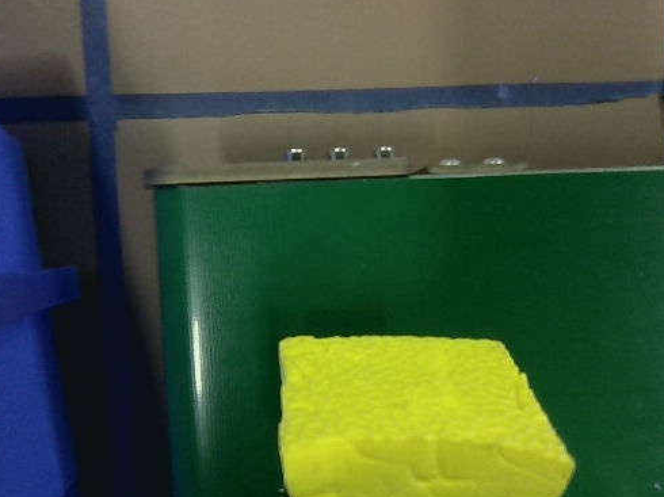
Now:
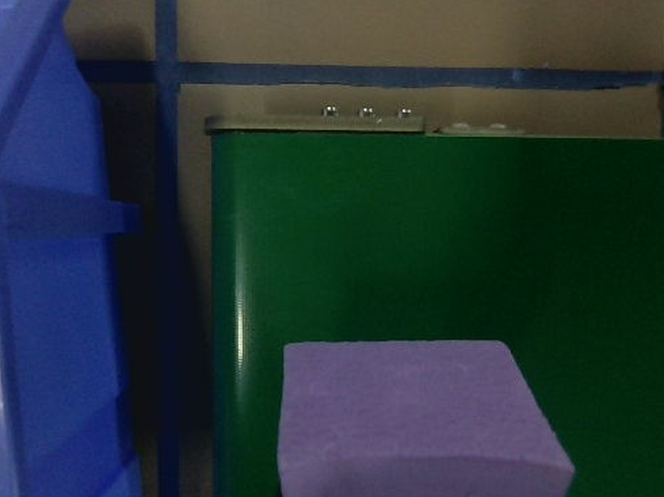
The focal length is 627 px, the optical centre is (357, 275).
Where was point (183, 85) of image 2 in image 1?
[121, 122]
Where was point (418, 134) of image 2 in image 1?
[401, 177]
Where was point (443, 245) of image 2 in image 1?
[440, 305]
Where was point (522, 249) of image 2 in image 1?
[532, 304]
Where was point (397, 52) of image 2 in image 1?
[368, 72]
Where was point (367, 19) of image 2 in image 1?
[331, 36]
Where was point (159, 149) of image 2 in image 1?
[96, 197]
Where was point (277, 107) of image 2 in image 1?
[232, 142]
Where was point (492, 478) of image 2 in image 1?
moved
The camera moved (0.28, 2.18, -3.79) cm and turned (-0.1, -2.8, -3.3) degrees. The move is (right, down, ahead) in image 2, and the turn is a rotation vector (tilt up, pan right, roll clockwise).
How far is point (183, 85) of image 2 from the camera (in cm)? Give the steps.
In image 1: (121, 122)
Lens distortion: small
Corrected for the turn = (121, 122) rotated by (0.1, 2.8, 3.3) degrees = (164, 111)
Disparity in y = 111 - 85 = 26 px
Pixels from centre = 111 - 275 = -164 px
Depth = (focal length * move down - pixels from centre * move ahead) / disparity = (627 * 2.18 - (-164) * (-3.79)) / 26 = (1366.86 - 621.56) / 26 = 745.3 / 26 = 28.7 cm
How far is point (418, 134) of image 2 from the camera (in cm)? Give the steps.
In image 1: (401, 177)
Lens distortion: small
Corrected for the turn = (401, 177) rotated by (0.1, 2.8, 3.3) degrees = (438, 179)
Disparity in y = 179 - 134 = 45 px
Pixels from centre = 179 - 275 = -96 px
Depth = (focal length * move down - pixels from centre * move ahead) / disparity = (627 * 2.18 - (-96) * (-3.79)) / 45 = (1366.86 - 363.84) / 45 = 1003.02 / 45 = 22.3 cm
